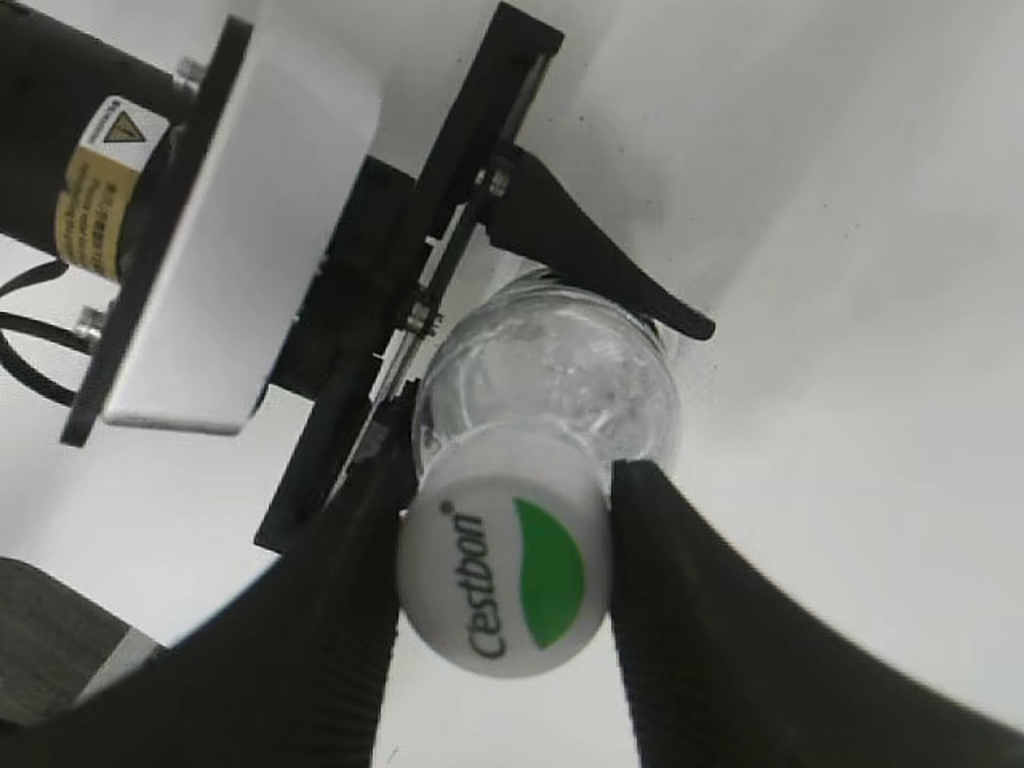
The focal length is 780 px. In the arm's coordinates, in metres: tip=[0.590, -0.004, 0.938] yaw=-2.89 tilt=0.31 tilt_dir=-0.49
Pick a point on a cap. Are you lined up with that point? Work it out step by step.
Cap: at (503, 562)
Where the gripper would land: (508, 518)
Offset right in the image ≈ 0.004 m
Offset up in the image ≈ 0.002 m
Image right, in the arm's axes = (cos(yaw), sin(yaw)) = (cos(-2.89), sin(-2.89)) = (-0.969, -0.249)
Image up, in the arm's axes = (-sin(yaw), cos(yaw)) = (0.249, -0.969)
Move = offset right × image right + offset up × image up = 0.004 × (-0.969, -0.249) + 0.002 × (0.249, -0.969) = (-0.003, -0.003) m
Target = tip + move = (0.590, -0.004) + (-0.003, -0.003) = (0.587, -0.007) m
Length of the move = √((-0.003)² + (-0.003)²) = 0.004 m
Lined up (within 0.02 m)? 0.004 < 0.02, so yes
